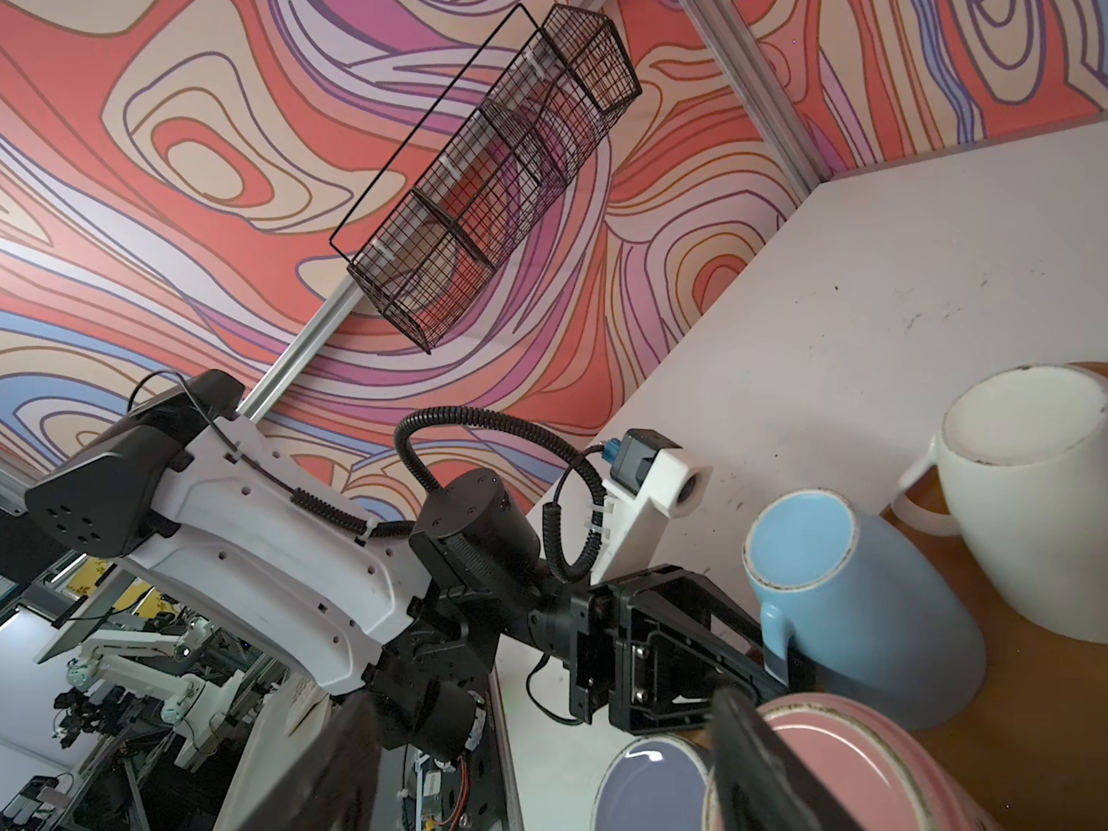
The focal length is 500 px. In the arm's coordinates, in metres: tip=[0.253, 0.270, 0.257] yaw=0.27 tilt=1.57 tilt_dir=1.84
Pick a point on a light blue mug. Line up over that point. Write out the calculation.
Light blue mug: at (857, 600)
Going straight down, the gripper lands: below the image
Offset right in the image: about 0.058 m
Offset up in the image: about 0.100 m
Image right, in the arm's axes = (cos(yaw), sin(yaw)) = (cos(0.27), sin(0.27)) = (0.964, 0.267)
Image up, in the arm's axes = (-sin(yaw), cos(yaw)) = (-0.267, 0.964)
Move = offset right * image right + offset up * image up = 0.058 * (0.964, 0.267) + 0.100 * (-0.267, 0.964) = (0.029, 0.112) m
Target = tip + move = (0.253, 0.270) + (0.029, 0.112) = (0.282, 0.382) m
Length of the move = sqrt(0.029^2 + 0.112^2) = 0.116 m
Lined up to begin with (within 0.02 m)? 0.116 >= 0.02, so no
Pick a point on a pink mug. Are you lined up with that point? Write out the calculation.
Pink mug: at (912, 807)
Going straight down, the gripper lands: below the image
Offset right in the image: about 0.036 m
Offset up in the image: about 0.020 m
Image right, in the arm's axes = (cos(yaw), sin(yaw)) = (cos(0.27), sin(0.27)) = (0.964, 0.267)
Image up, in the arm's axes = (-sin(yaw), cos(yaw)) = (-0.267, 0.964)
Move = offset right * image right + offset up * image up = 0.036 * (0.964, 0.267) + 0.020 * (-0.267, 0.964) = (0.029, 0.029) m
Target = tip + move = (0.253, 0.270) + (0.029, 0.029) = (0.282, 0.299) m
Length of the move = sqrt(0.029^2 + 0.029^2) = 0.041 m
Lined up (within 0.02 m)? 0.041 >= 0.02, so no
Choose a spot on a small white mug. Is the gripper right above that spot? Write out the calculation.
Small white mug: at (1079, 520)
Going straight down, the gripper lands: below the image
Offset right in the image: about 0.137 m
Offset up in the image: about 0.089 m
Image right, in the arm's axes = (cos(yaw), sin(yaw)) = (cos(0.27), sin(0.27)) = (0.964, 0.267)
Image up, in the arm's axes = (-sin(yaw), cos(yaw)) = (-0.267, 0.964)
Move = offset right * image right + offset up * image up = 0.137 * (0.964, 0.267) + 0.089 * (-0.267, 0.964) = (0.108, 0.122) m
Target = tip + move = (0.253, 0.270) + (0.108, 0.122) = (0.361, 0.392) m
Length of the move = sqrt(0.108^2 + 0.122^2) = 0.163 m
Lined up (within 0.02 m)? 0.163 >= 0.02, so no
